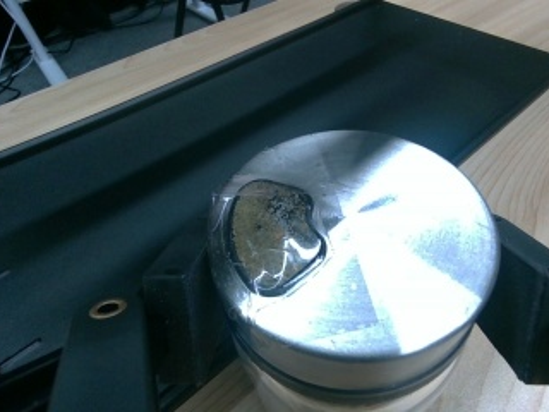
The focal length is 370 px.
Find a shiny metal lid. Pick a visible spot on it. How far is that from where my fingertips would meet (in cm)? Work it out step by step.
Where the fingertips would meet: at (344, 231), depth ~ 11.4 cm
Shiny metal lid: at (354, 244), depth ~ 7.6 cm
Ahead = object depth - fingertip depth = 7.6 - 11.4 = -3.8 cm
Right of the fingertips ~ -0.1 cm
Down from the fingertips ~ 0.0 cm
Distance = sqrt(ahead**2 + right**2 + down**2) = sqrt((-3.8)**2 + (-0.1)**2 + 0.0**2) = 3.8 cm
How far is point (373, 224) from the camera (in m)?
0.079
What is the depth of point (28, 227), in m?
0.181
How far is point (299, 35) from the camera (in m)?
0.301
